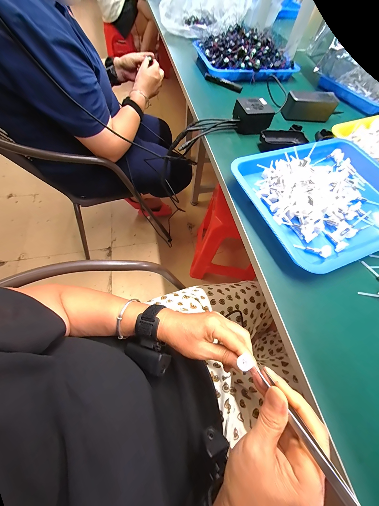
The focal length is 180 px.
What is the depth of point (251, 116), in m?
0.426
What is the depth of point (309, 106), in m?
0.481
